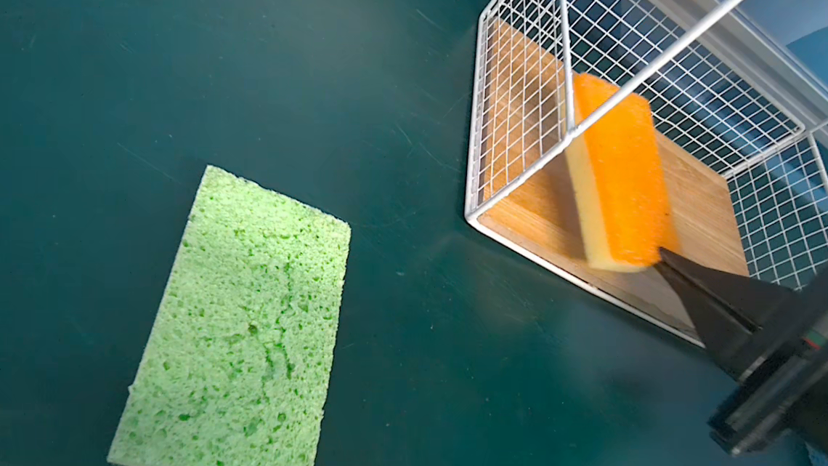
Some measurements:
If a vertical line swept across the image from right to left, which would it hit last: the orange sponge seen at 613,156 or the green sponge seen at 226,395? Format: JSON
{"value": "the green sponge"}

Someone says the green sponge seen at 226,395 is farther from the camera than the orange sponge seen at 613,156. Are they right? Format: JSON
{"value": "no"}

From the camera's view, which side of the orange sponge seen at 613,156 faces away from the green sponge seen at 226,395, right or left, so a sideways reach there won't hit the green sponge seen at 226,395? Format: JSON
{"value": "right"}

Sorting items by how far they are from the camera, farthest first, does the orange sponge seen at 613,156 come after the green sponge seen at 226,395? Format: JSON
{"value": "no"}

